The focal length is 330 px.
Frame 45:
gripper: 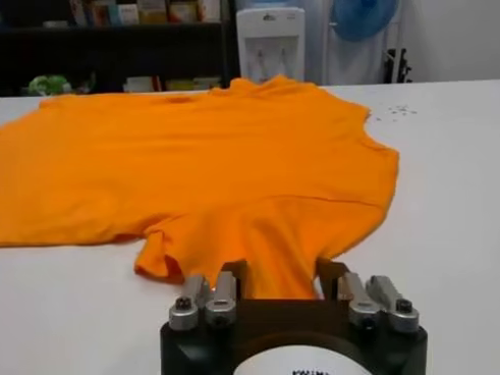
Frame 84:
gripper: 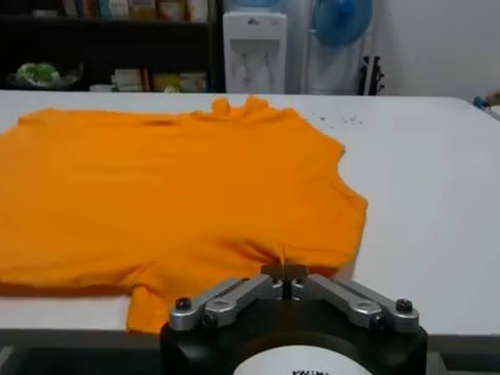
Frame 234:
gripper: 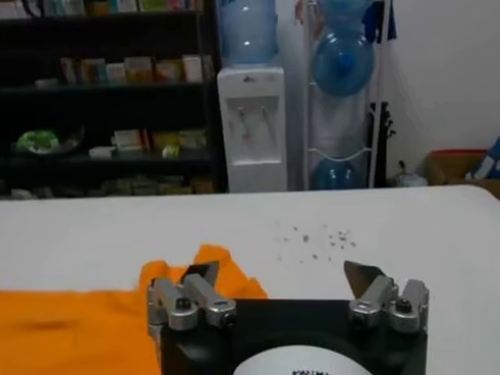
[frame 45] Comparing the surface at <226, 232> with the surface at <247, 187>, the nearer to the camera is the surface at <226, 232>.
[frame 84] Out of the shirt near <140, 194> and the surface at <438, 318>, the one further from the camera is the shirt near <140, 194>.
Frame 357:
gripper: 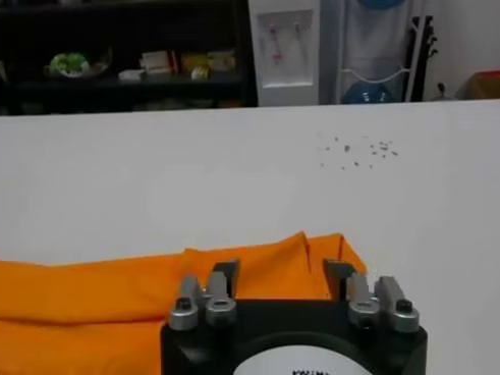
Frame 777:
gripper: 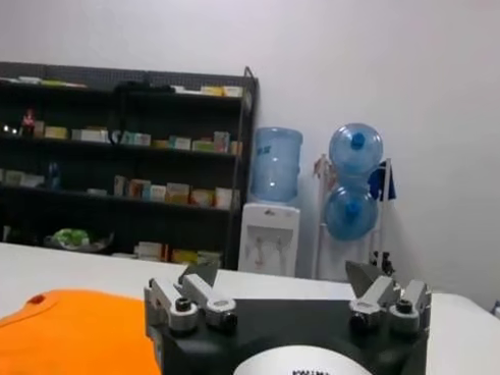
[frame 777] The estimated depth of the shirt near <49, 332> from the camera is 39.9 cm.
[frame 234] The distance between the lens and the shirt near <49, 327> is 38.7 cm.
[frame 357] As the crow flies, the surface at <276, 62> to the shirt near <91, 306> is 143.8 cm.
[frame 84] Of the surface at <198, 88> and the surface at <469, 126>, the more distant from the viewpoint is the surface at <198, 88>.
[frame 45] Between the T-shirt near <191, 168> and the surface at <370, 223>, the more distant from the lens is the T-shirt near <191, 168>.
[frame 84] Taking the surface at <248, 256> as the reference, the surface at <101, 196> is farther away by 9.5 cm.
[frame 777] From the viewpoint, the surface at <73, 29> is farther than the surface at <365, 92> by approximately 35.3 cm.
